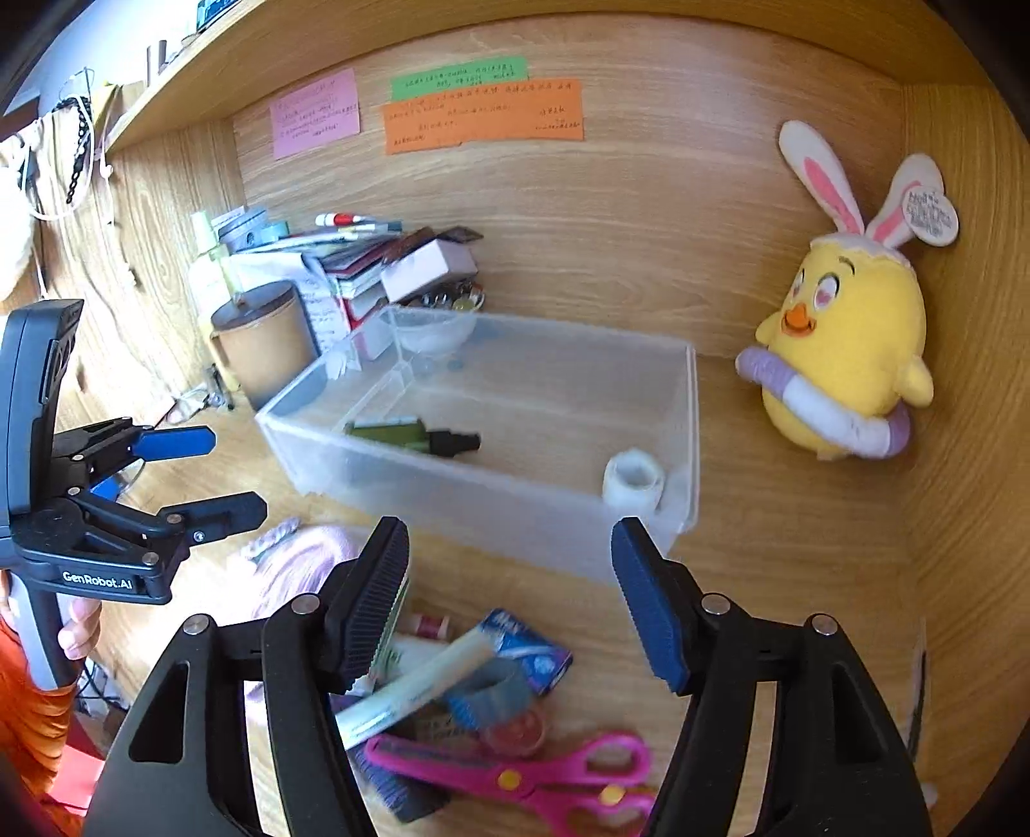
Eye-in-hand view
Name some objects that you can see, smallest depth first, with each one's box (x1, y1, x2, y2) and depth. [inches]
white tube: [335, 626, 503, 749]; 4.9 in
blue tape roll: [445, 658, 536, 730]; 5.4 in
blue small box: [481, 608, 573, 697]; 6.7 in
white tape roll: [603, 449, 665, 516]; 9.5 in
green bottle: [346, 417, 481, 458]; 10.0 in
orange paper note: [383, 79, 584, 154]; 10.9 in
brown cup: [211, 281, 317, 411]; 11.7 in
clear plastic bin: [258, 307, 698, 582]; 13.1 in
blue tape roll: [255, 221, 290, 245]; 16.2 in

